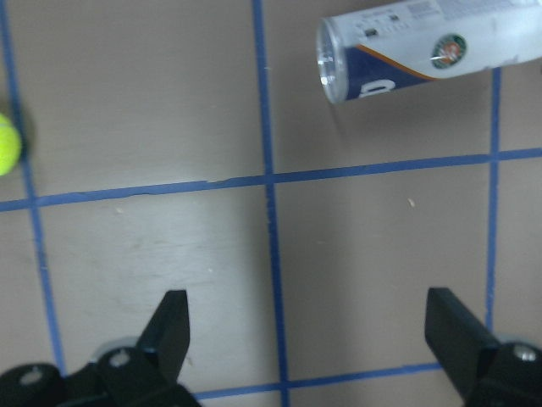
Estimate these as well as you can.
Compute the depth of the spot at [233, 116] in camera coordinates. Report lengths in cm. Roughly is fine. 40 centimeters.
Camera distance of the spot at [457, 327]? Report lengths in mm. Depth: 118 millimeters.
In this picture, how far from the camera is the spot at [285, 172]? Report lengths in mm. Estimated at 409 millimeters.
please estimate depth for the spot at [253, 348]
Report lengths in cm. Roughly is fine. About 44 centimeters.
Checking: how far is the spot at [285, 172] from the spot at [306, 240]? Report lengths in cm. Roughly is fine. Around 8 centimeters, point to point.
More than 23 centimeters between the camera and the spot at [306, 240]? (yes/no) Yes.
